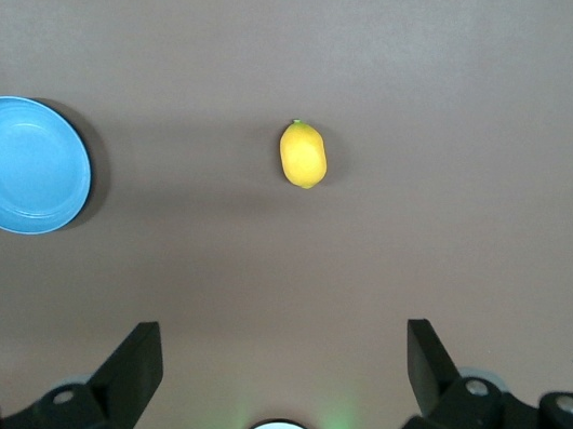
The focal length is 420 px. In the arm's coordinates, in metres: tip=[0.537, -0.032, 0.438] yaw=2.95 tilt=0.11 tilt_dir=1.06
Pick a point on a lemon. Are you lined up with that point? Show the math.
Lemon: at (302, 147)
Going straight down, the gripper lands at: (311, 152)
Offset right in the picture ≈ -0.012 m
Offset up in the picture ≈ 0.007 m
Picture right, in the arm's axes = (cos(yaw), sin(yaw)) = (cos(2.95), sin(2.95)) = (-0.982, 0.190)
Picture up, in the arm's axes = (-sin(yaw), cos(yaw)) = (-0.190, -0.982)
Move = offset right × picture right + offset up × picture up = -0.012 × (-0.982, 0.190) + 0.007 × (-0.190, -0.982) = (0.010, -0.009) m
Target = tip + move = (0.537, -0.032) + (0.010, -0.009) = (0.547, -0.041) m
Length of the move = √(0.010² + (-0.009)²) = 0.013 m
Lined up (within 0.02 m)? 0.013 < 0.02, so yes
